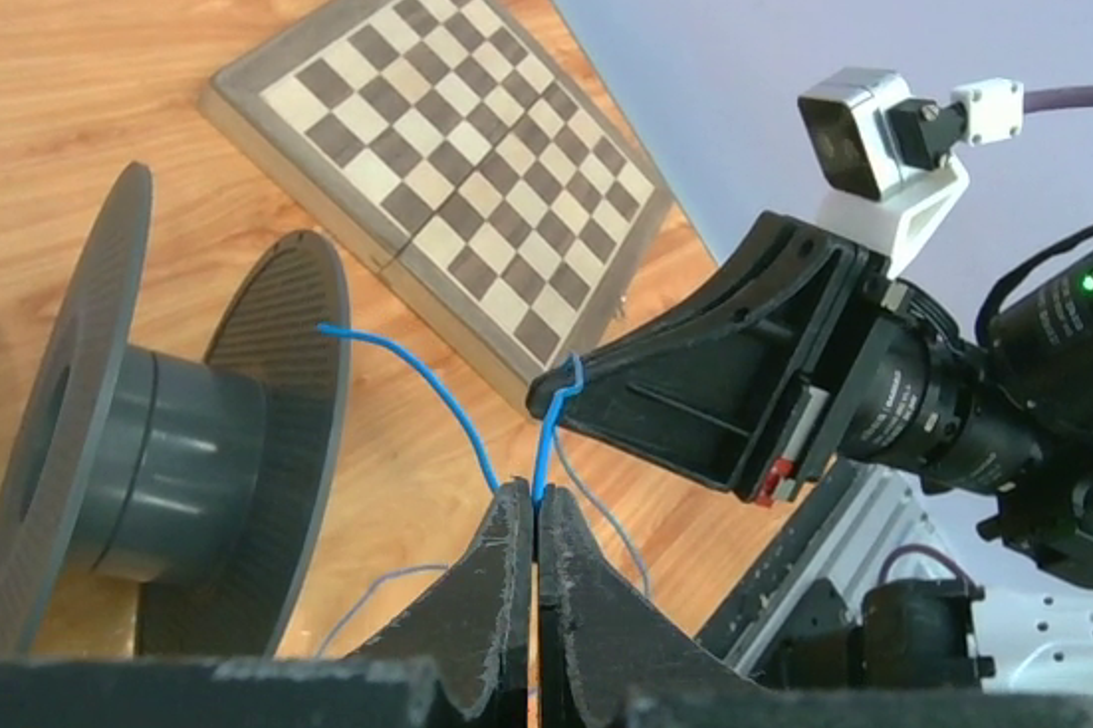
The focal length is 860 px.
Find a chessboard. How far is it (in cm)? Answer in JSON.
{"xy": [401, 110], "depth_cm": 57.3}
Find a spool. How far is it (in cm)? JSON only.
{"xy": [167, 477], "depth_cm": 27.7}
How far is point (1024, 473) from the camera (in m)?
0.349
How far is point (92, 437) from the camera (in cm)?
20.9
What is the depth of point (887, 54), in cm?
71.9
